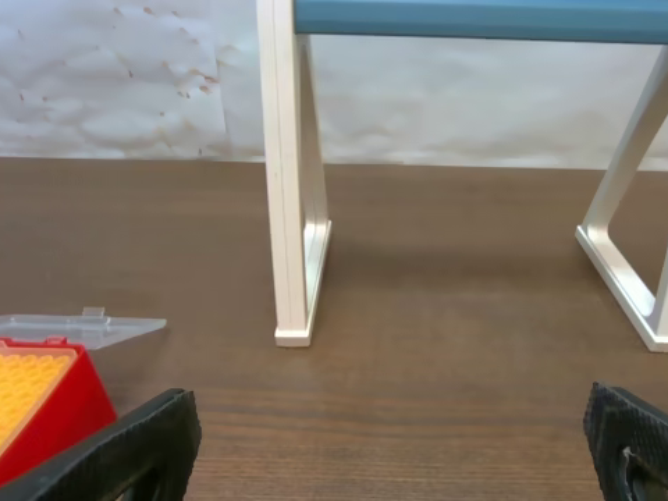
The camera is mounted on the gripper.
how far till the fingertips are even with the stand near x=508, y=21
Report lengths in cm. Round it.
24 cm
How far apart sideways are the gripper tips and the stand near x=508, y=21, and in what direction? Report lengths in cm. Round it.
7 cm to the right
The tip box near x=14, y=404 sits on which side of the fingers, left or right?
left
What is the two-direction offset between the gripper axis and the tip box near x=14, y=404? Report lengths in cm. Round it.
20 cm to the left and 11 cm down
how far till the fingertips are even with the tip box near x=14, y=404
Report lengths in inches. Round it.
4 in
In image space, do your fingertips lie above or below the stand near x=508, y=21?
below
